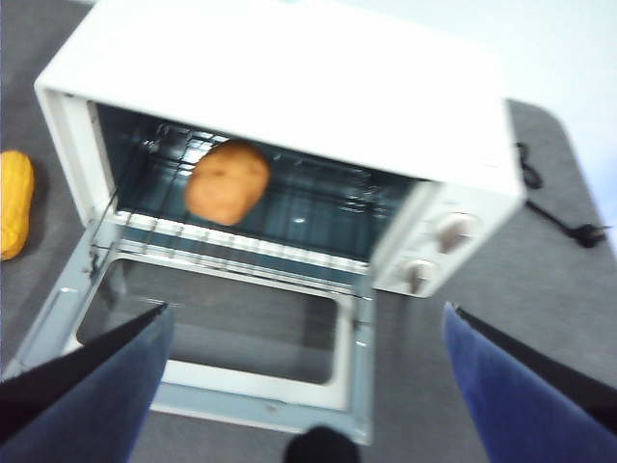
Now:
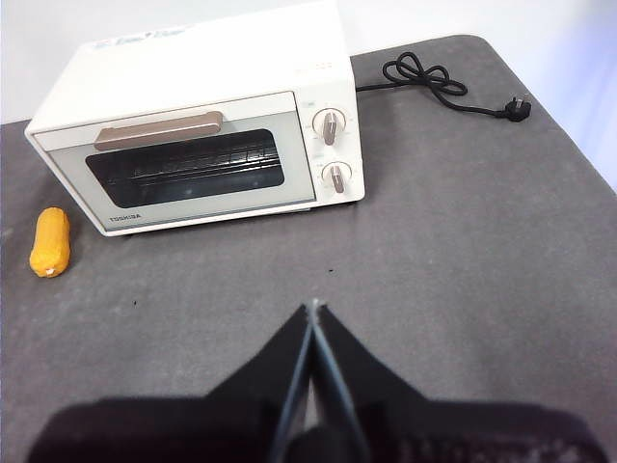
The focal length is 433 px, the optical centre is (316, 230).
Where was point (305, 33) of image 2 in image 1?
[457, 89]
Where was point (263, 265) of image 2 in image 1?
[287, 342]
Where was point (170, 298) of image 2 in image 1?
hidden
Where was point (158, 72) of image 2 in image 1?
[257, 64]
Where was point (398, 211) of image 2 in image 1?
hidden
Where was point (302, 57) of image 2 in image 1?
[456, 131]
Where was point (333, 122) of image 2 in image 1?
[465, 236]
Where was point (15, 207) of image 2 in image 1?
out of view
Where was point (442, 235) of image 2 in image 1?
hidden
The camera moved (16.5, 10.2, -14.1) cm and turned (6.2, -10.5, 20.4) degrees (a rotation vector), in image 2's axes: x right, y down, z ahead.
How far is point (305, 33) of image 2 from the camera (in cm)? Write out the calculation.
Same point in image 1: (457, 89)
Lens distortion: small
Without the rotation = (457, 89) rotated by (-6.2, 10.5, -20.4) degrees = (489, 76)
Disparity in x = 489 - 305 = 184 px
Pixels from centre = 489 - 316 = 173 px
Depth = (focal length * move right - pixels from centre * move ahead) / disparity = (433 * 16.5 - 173 * (-14.1)) / 184 = (7144.5 - (-2439.3)) / 184 = 9583.8 / 184 = 52.1 cm
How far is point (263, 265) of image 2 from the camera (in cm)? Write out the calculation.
Same point in image 1: (287, 342)
Lens distortion: small
Without the rotation = (287, 342) rotated by (-6.2, 10.5, -20.4) degrees = (417, 384)
Disparity in x = 417 - 263 = 154 px
Pixels from centre = 417 - 316 = 101 px
Depth = (focal length * move right - pixels from centre * move ahead) / disparity = (433 * 16.5 - 101 * (-14.1)) / 154 = (7144.5 - (-1424.1)) / 154 = 8568.6 / 154 = 55.6 cm
